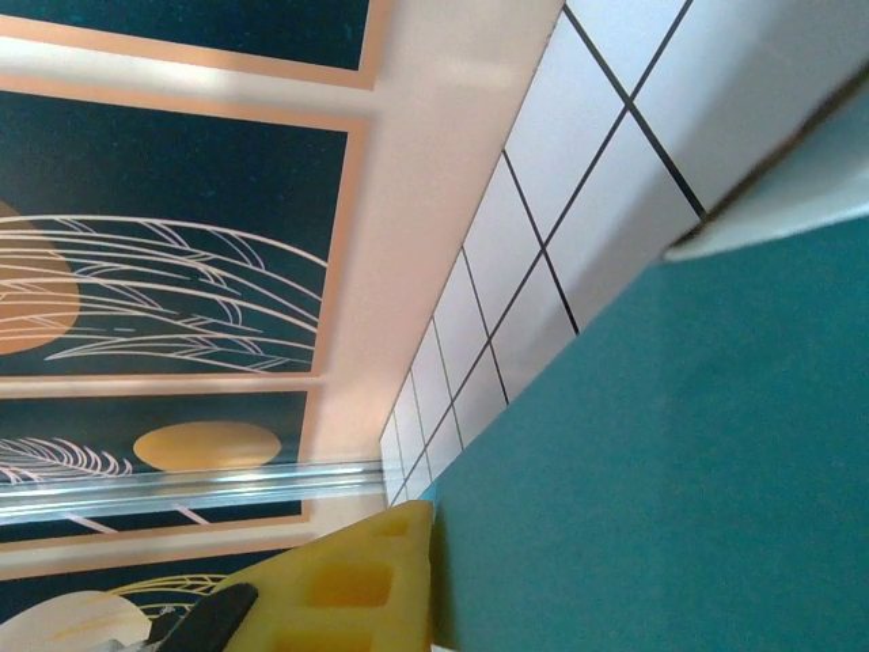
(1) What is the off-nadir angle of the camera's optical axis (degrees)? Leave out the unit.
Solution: 71
